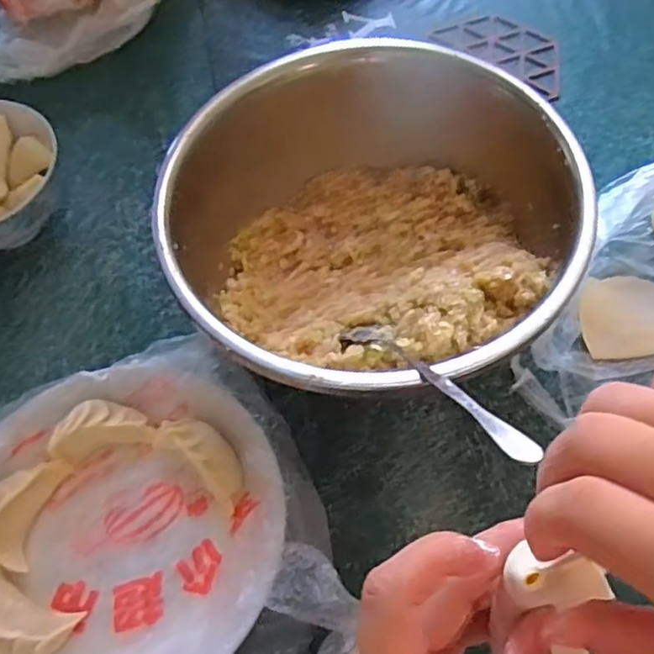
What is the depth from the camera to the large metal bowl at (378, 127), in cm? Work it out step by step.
Edge pixels: (153, 214), (595, 214)
Actual size across the view ≈ 29.9 cm
Size in pixels = 595 − 153 = 442 px
Focal length ≈ 640 px
Distance from the camera = focal length × actual size ÷ size in pixels = 640 × 29.9 ÷ 442 = 43.3 cm
